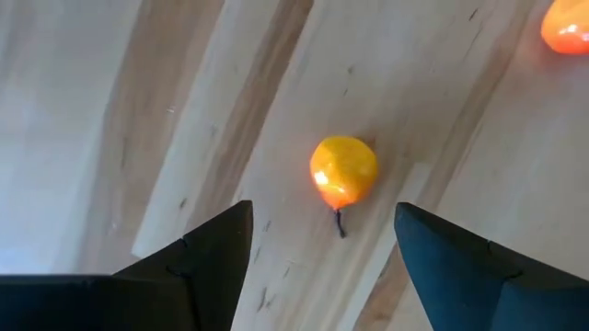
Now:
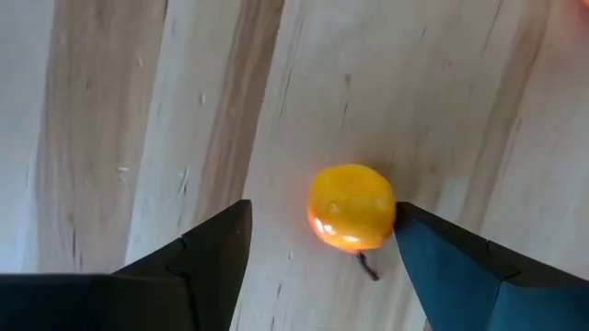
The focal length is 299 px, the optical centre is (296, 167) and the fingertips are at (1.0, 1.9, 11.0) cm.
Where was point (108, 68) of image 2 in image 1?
[174, 34]
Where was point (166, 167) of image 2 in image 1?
[202, 115]
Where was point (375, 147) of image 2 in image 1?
[364, 126]
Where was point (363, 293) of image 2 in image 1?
[331, 245]
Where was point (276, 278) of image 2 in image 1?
[267, 215]
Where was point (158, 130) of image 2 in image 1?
[202, 86]
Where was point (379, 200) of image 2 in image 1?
[364, 167]
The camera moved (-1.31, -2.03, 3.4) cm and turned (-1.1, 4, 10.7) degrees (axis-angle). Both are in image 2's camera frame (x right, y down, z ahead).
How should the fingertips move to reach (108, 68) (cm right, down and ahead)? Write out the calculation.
Match in image 1: (174, 34)
Lens distortion: small
With the camera's turn undone = (174, 34) rotated by (1.1, -4, -10.7) degrees = (123, 50)
Parallax in y = 50 - 68 = -18 px
Pixels from centre = 50 - 167 = -117 px
Depth = (focal length × move down - pixels from centre × move ahead) / parallax = (299 × (-2.03) - (-117) × 3.4) / (-18) = (-606.97 - (-397.8)) / (-18) = -209.17 / (-18) = 11.6 cm
Right of the camera = (x - centre x) × depth / focal length = (108 - 296) × 11.6 / 299 = -7.3 cm
Down from the camera = (y - centre y) × depth / focal length = (68 - 167) × 11.6 / 299 = -3.8 cm
From the fingertips = (right, down, depth) - fingertips = (-7.3, -3.8, 11.6) - (1.0, 1.9, 11.0) = (-8.3, -5.7, 0.6) cm
Between the fingers? no
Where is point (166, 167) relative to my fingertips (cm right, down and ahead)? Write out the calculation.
Match in image 1: (202, 115)
Lens distortion: small
With the camera's turn undone = (202, 115) rotated by (1.1, -4, -10.7) degrees = (169, 129)
Parallax in y = 129 - 167 = -38 px
Pixels from centre = 129 - 167 = -38 px
Depth = (focal length × move down - pixels from centre × move ahead) / parallax = (299 × (-2.03) - (-38) × 3.4) / (-38) = (-606.97 - (-129.2)) / (-38) = -477.77 / (-38) = 12.6 cm
Right of the camera = (x - centre x) × depth / focal length = (166 - 296) × 12.6 / 299 = -5.5 cm
Down from the camera = (y - centre y) × depth / focal length = (167 - 167) × 12.6 / 299 = 0.0 cm
From the fingertips = (right, down, depth) - fingertips = (-5.5, 0.0, 12.6) - (1.0, 1.9, 11.0) = (-6.5, -1.9, 1.6) cm
Between the fingers? no
